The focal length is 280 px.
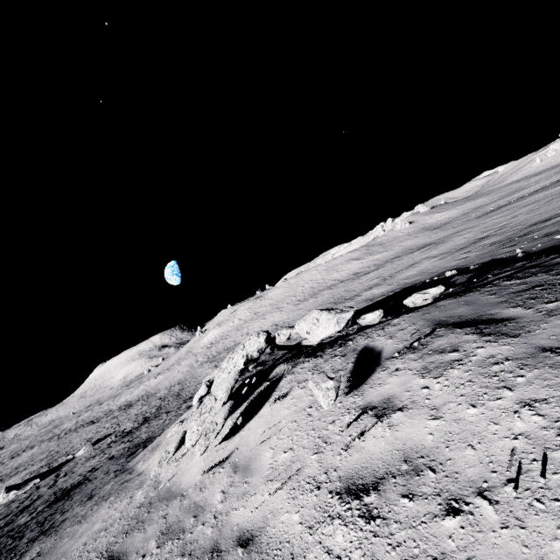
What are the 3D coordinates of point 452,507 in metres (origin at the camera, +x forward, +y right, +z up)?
(2.06, 1.27, -1.68)

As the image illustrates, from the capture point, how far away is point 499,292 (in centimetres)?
487

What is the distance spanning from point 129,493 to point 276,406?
3.86m

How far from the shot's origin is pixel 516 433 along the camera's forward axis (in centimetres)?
226

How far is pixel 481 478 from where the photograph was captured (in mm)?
2123

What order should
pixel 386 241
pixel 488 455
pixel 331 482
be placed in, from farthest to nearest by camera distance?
pixel 386 241
pixel 331 482
pixel 488 455

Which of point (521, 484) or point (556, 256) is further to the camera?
point (556, 256)

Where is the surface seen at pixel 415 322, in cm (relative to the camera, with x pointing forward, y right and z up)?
(507, 245, -77)

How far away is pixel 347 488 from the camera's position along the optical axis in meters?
2.77

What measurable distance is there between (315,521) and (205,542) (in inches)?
60.1

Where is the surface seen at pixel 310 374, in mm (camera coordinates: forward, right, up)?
(5875, 633, -1974)

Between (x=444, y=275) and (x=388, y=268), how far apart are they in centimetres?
2365

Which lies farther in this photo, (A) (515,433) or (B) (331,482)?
(B) (331,482)

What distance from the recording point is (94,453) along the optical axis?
2597cm

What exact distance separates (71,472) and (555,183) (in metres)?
76.9

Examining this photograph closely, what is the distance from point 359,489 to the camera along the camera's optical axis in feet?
8.80

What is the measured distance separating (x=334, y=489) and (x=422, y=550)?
1.04 m

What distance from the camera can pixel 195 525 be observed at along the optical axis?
3650 mm

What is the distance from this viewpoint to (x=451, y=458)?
2.40m

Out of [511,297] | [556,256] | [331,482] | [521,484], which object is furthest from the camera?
[556,256]

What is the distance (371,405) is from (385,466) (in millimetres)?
1006

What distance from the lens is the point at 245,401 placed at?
6773 mm

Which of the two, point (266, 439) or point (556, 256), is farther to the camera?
point (556, 256)
